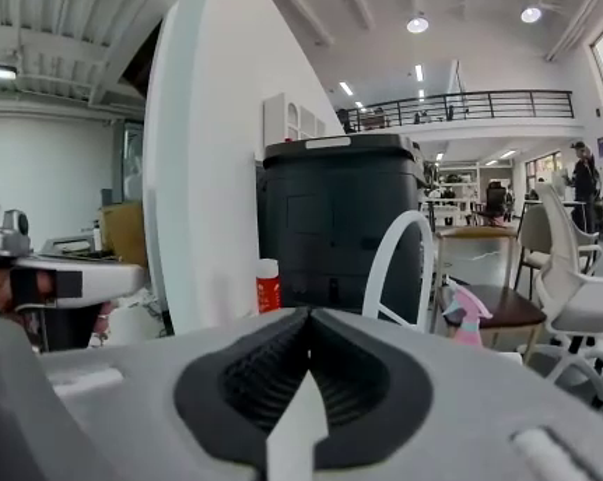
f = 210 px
the surface at (339, 305) depth (from camera) (feet): 2.3
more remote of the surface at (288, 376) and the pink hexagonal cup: Not found
pixel of the pink spray bottle: (467, 308)
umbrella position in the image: No umbrella visible
